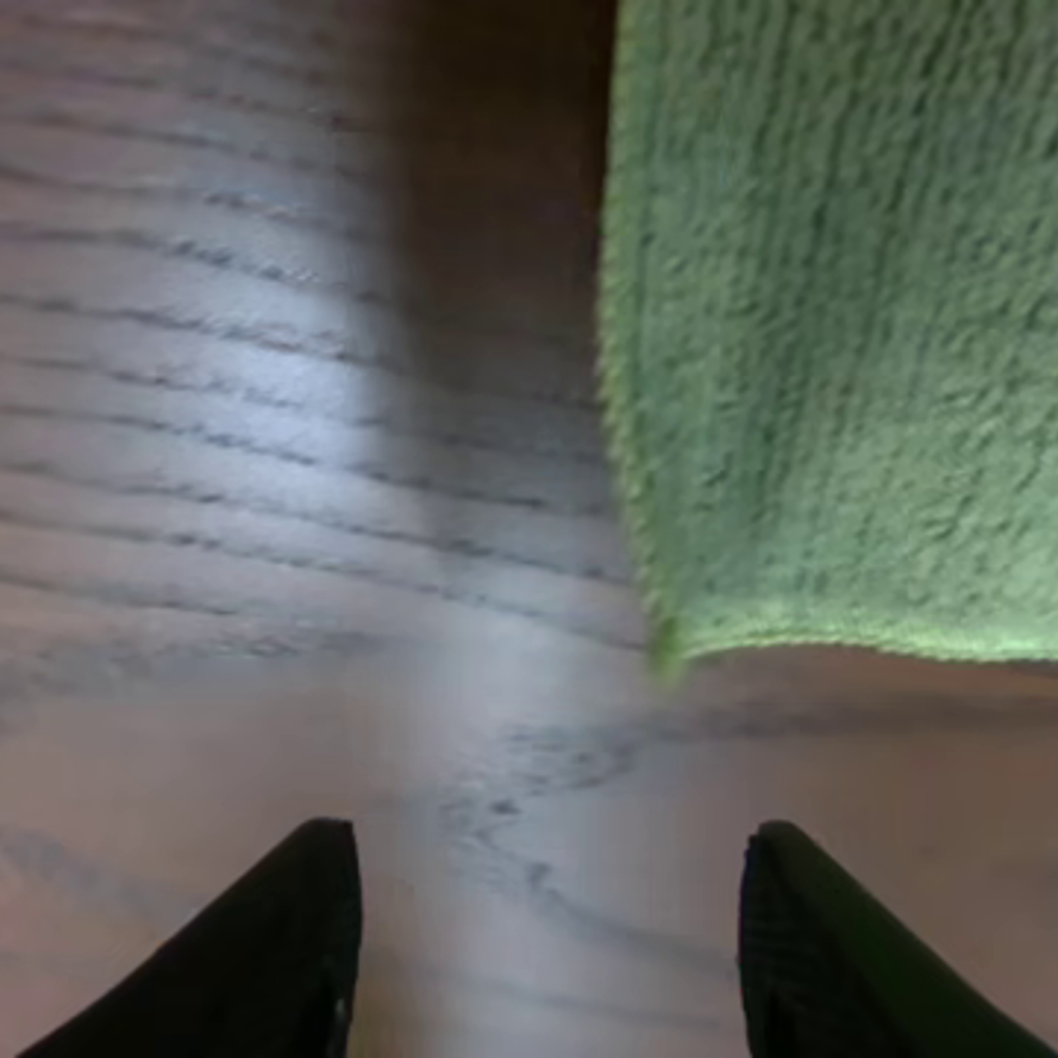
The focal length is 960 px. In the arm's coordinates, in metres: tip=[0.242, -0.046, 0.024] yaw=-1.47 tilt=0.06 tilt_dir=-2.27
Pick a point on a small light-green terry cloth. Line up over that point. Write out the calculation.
Small light-green terry cloth: pixel (1038, 245)
Spot straight below the gripper: (521, 646)
Offset right in the image: about 0.056 m
Offset up in the image: about 0.054 m
Image right, in the arm's axes = (cos(yaw), sin(yaw)) = (cos(-1.47), sin(-1.47)) = (0.101, -0.995)
Image up, in the arm's axes = (-sin(yaw), cos(yaw)) = (0.995, 0.101)
Move = offset right * image right + offset up * image up = 0.056 * (0.101, -0.995) + 0.054 * (0.995, 0.101) = (0.059, -0.050) m
Goal = tip + move = (0.242, -0.046) + (0.059, -0.050) = (0.301, -0.096) m
Distance to move = sqrt(0.059^2 + (-0.050)^2) = 0.077 m
Lined up already (within 0.02 m)? 0.077 >= 0.02, so no
